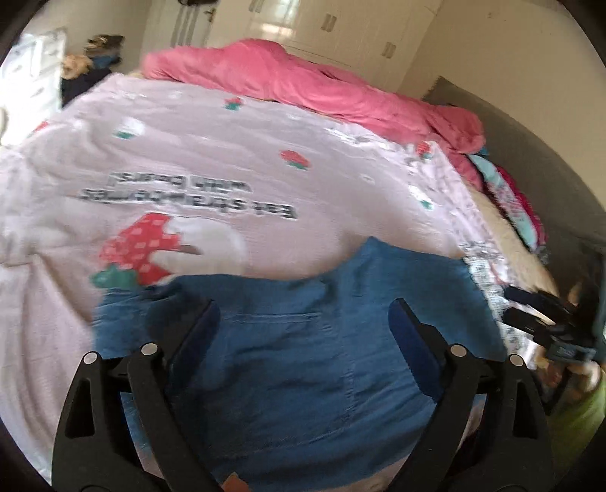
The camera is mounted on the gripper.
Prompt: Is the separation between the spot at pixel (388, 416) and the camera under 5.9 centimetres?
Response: No.

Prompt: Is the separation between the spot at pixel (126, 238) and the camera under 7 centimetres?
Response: No.

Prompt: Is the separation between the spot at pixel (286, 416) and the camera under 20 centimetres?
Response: Yes.

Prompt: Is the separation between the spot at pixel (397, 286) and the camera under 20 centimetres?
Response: No.

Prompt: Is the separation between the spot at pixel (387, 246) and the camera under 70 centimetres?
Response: Yes.

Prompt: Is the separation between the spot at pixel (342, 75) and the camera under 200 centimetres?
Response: Yes.

